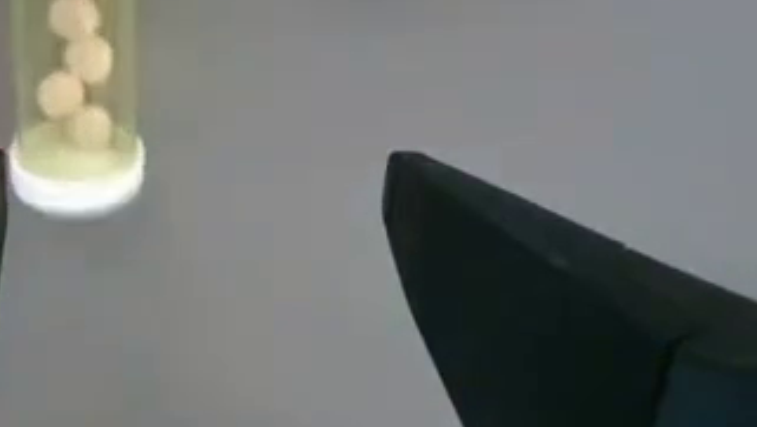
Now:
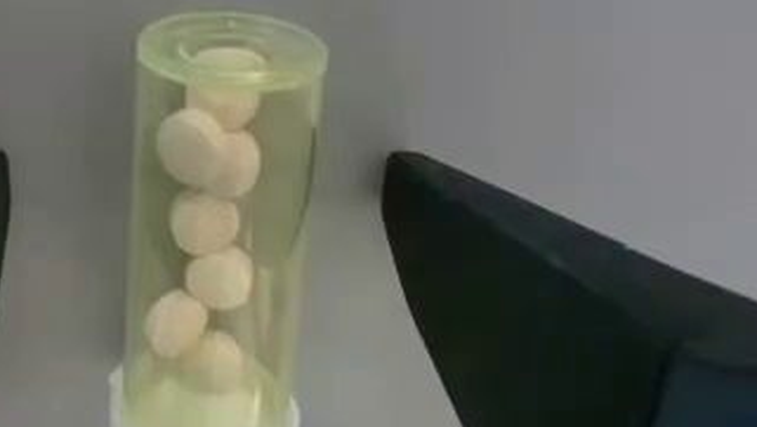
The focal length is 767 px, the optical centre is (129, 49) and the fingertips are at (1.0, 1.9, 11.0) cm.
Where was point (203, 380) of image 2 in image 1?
[82, 139]
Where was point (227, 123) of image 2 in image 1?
out of view
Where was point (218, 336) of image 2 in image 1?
[92, 107]
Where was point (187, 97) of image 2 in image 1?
out of view
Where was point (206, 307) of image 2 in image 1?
[81, 82]
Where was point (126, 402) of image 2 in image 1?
[24, 152]
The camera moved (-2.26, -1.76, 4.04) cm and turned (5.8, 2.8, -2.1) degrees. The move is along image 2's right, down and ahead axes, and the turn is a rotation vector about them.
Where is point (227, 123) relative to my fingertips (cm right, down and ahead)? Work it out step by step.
Match in image 1: out of view, so can't triangulate
Depth by eye ~ 9.3 cm
Right of the camera = (x - centre x) * depth / focal length = (227 - 129) * 9.3 / 767 = 1.2 cm
Down from the camera = (y - centre y) * depth / focal length = (123 - 49) * 9.3 / 767 = 0.9 cm
From the fingertips = (right, down, depth) - fingertips = (1.2, 0.9, 9.3) - (1.0, 1.9, 11.0) = (0.2, -1.0, -1.7) cm
Is that point where the fingertips would close? maybe
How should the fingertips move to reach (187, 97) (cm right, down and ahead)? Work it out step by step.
Match in image 1: out of view, so can't triangulate
Depth by eye ~ 9.2 cm
Right of the camera = (x - centre x) * depth / focal length = (187 - 129) * 9.2 / 767 = 0.7 cm
Down from the camera = (y - centre y) * depth / focal length = (97 - 49) * 9.2 / 767 = 0.6 cm
From the fingertips = (right, down, depth) - fingertips = (0.7, 0.6, 9.2) - (1.0, 1.9, 11.0) = (-0.3, -1.3, -1.8) cm
Is that point where the fingertips would close? no
